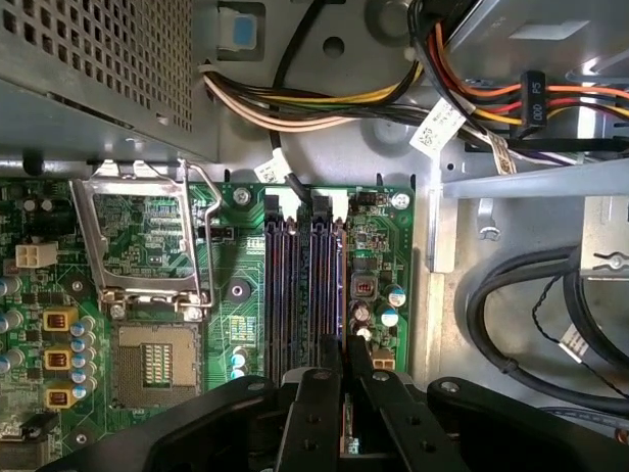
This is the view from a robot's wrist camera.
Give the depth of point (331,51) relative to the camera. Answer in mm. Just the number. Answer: 189
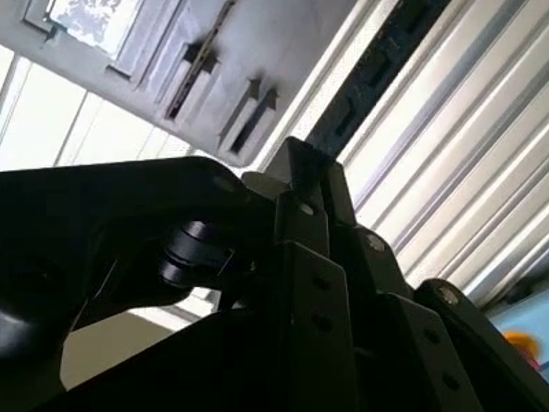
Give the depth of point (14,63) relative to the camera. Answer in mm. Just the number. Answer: 281
